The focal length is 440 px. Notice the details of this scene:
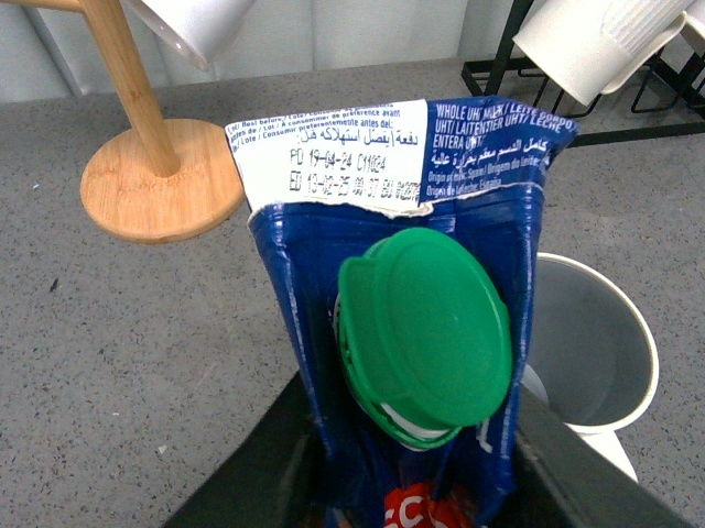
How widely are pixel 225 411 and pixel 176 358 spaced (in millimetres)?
47

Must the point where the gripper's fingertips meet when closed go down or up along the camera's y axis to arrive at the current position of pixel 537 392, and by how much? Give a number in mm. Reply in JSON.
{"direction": "down", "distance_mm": 52}

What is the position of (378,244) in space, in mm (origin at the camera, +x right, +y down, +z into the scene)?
(4, -4, 69)

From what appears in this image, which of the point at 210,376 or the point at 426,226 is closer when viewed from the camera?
the point at 426,226

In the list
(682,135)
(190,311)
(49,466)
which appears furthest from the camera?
(682,135)

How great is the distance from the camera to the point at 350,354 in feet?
0.21

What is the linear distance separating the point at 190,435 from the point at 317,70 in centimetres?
37.1

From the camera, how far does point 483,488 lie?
6.9 cm

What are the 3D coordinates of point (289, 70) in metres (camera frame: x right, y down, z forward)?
(-0.064, -0.205, 0.448)

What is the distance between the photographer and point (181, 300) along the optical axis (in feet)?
0.95

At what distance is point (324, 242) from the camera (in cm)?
7.1

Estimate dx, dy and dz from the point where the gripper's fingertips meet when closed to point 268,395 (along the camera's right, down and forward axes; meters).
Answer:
(-0.059, 0.054, 0.154)

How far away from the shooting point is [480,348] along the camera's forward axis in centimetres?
6.4

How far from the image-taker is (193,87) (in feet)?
1.40

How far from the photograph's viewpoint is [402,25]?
1.448 feet

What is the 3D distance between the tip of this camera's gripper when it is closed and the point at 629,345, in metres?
0.14

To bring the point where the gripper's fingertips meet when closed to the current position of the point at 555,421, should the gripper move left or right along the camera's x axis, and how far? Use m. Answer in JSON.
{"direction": "right", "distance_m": 0.023}

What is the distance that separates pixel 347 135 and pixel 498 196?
0.03 metres

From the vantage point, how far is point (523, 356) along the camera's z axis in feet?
0.22

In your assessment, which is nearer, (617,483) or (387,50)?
(617,483)

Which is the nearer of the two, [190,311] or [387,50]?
[190,311]

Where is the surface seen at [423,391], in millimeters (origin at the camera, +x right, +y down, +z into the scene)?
(10, 16, 60)

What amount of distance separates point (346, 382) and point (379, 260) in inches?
0.76

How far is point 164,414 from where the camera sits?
9.71 inches

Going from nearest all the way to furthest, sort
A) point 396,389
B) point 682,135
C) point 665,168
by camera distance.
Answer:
point 396,389 → point 665,168 → point 682,135

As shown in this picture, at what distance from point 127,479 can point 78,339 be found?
9.4 cm

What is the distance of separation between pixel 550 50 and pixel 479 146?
0.999ft
